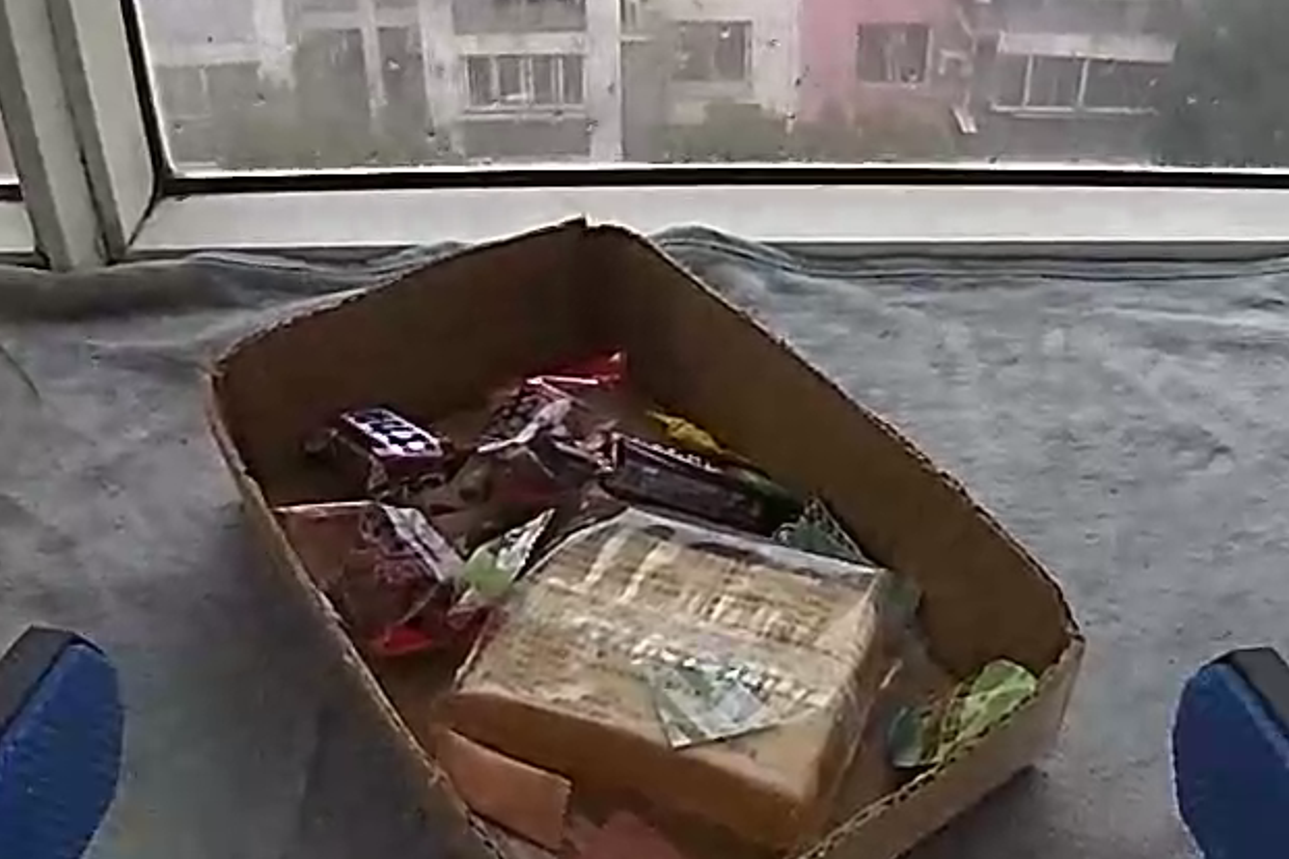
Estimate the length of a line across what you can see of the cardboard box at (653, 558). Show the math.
Real span ≈ 18.0 cm
Endpoints: (378, 717), (887, 425)
Span in pixels = √((887 - 378)² + (717 - 425)²) = 587 px
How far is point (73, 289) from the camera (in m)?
0.540
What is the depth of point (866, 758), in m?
0.345
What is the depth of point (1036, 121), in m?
0.576
